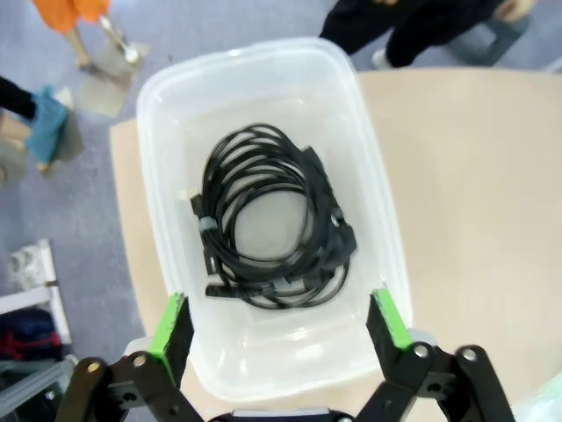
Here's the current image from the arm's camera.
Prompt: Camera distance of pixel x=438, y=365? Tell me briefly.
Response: Somewhere near 89 millimeters.

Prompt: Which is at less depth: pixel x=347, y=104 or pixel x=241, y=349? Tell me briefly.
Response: Pixel x=347, y=104.

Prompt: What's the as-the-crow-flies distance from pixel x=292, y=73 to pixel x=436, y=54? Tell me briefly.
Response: About 1403 millimeters apart.

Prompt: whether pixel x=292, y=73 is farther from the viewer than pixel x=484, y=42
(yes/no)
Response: No

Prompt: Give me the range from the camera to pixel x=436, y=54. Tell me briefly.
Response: The camera is 1301 millimeters from pixel x=436, y=54.

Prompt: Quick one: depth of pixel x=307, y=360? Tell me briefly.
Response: Somewhere near 314 millimeters.

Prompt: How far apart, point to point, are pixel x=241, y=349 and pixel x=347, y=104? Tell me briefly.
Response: Around 296 millimeters, point to point.

